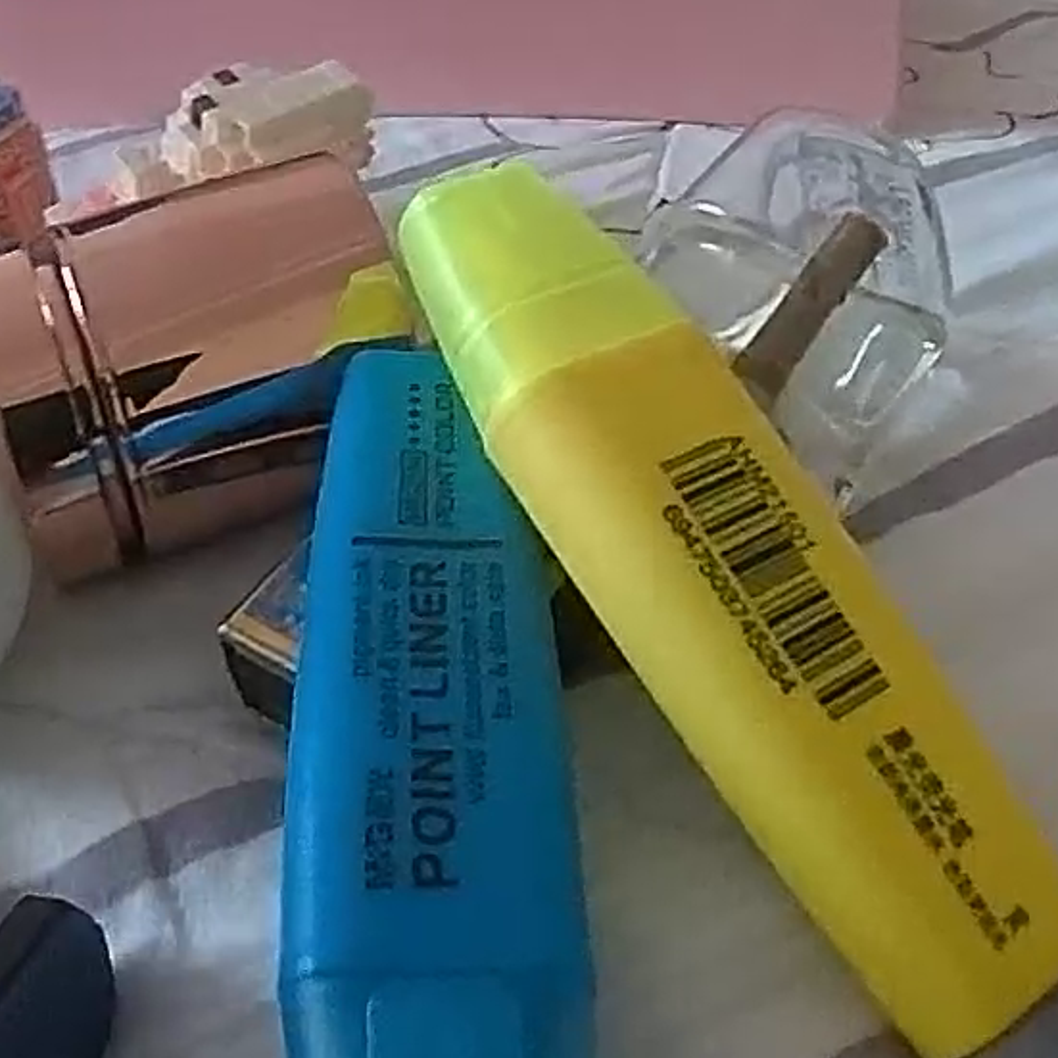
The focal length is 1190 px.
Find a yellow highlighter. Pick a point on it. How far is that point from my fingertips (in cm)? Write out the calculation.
Where the fingertips would meet: pixel (607, 903), depth ~ 12.9 cm
Yellow highlighter: pixel (713, 555), depth ~ 10.6 cm
Ahead = object depth - fingertip depth = 10.6 - 12.9 = -2.3 cm
Right of the fingertips ~ 0.9 cm
Down from the fingertips ~ -3.8 cm
Distance = sqrt(ahead**2 + right**2 + down**2) = sqrt((-2.3)**2 + 0.9**2 + (-3.8)**2) = 4.5 cm
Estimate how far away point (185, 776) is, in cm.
12.1
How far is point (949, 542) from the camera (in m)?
0.14
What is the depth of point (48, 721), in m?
0.13
